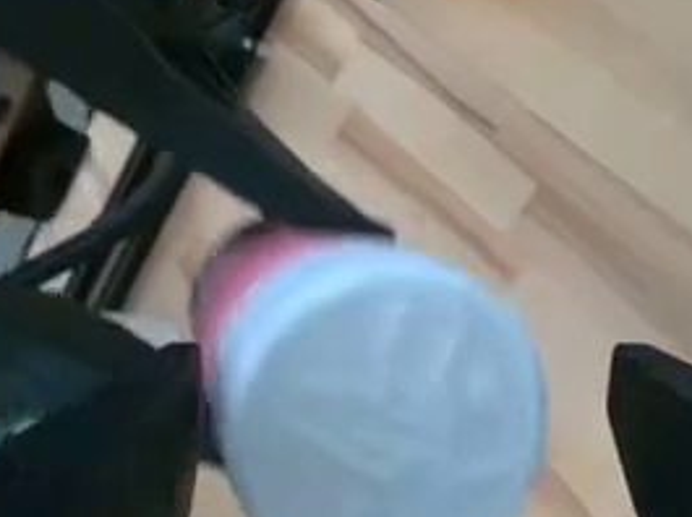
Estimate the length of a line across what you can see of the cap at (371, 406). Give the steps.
Real span ≈ 3.9 cm
Edge pixels: (204, 406), (544, 406)
Apparent span = 544 - 204 = 340 px
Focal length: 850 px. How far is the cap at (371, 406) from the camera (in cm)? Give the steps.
Depth = focal length * real span / apparent span = 850 * 3.9 / 340 = 9.8 cm
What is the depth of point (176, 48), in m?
0.161
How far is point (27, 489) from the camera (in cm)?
6.7
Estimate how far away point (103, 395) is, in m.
0.088
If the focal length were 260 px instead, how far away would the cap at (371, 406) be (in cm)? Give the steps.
Depth = focal length * real span / apparent span = 260 * 3.9 / 340 = 3.0 cm
